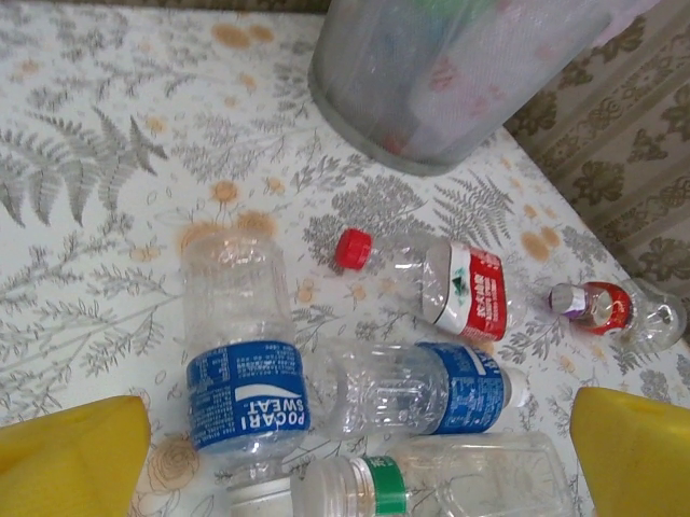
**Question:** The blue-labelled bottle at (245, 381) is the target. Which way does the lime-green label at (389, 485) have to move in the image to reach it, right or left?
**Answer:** Left

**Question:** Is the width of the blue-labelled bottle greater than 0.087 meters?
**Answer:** No

